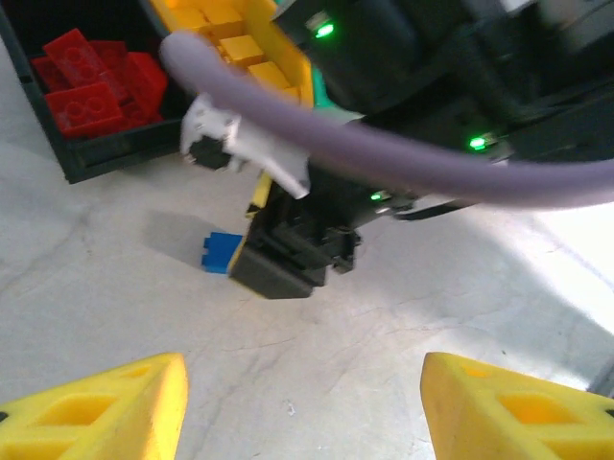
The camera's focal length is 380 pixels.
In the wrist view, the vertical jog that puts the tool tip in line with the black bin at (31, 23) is ninety-three millimetres up.
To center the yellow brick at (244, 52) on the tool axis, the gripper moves sixty-one millimetres left and sixty-nine millimetres up.
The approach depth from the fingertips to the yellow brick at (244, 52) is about three hundred seventy-four millimetres.
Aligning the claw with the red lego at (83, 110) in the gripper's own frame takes one hundred seventy-eight millimetres left and twenty-seven millimetres up.
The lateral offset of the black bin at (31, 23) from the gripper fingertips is two hundred forty-five millimetres left.
